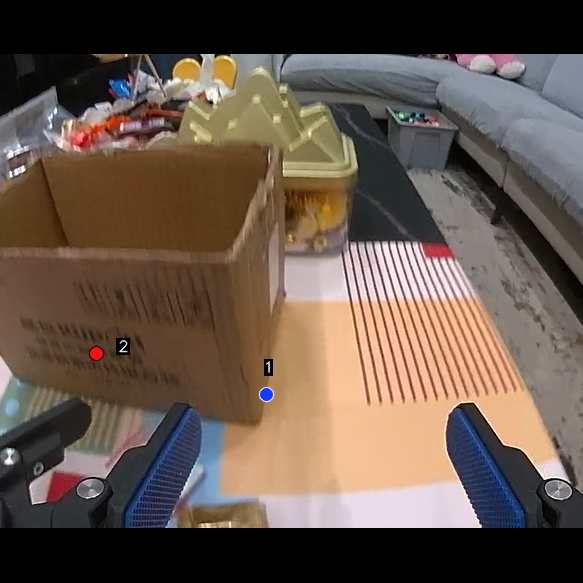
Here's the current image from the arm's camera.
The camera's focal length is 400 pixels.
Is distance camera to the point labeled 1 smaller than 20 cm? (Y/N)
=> N
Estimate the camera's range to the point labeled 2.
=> roughly 23.9 cm
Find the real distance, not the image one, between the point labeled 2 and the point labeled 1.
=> roughly 13.1 cm
